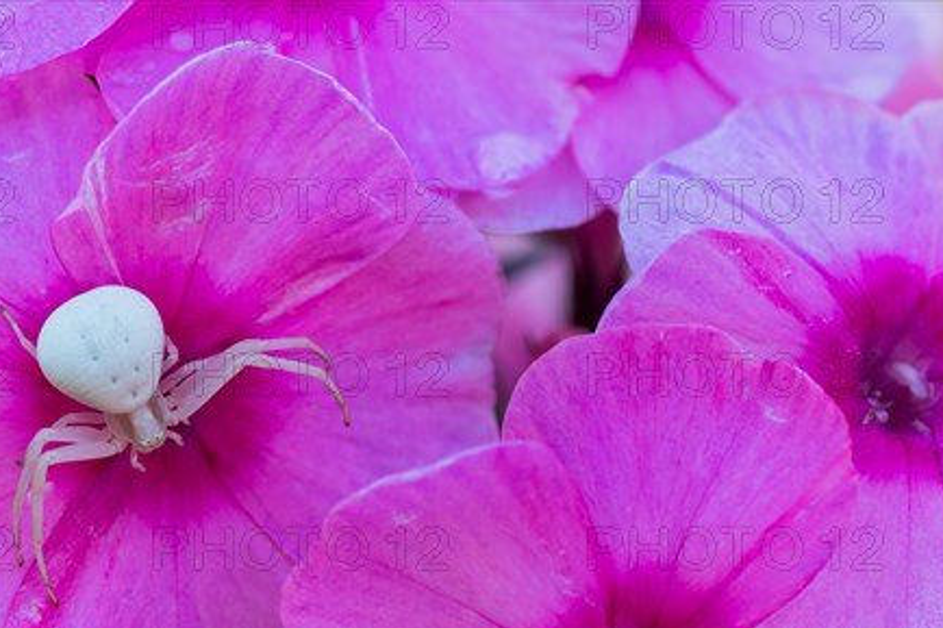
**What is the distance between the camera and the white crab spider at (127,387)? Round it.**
~5in

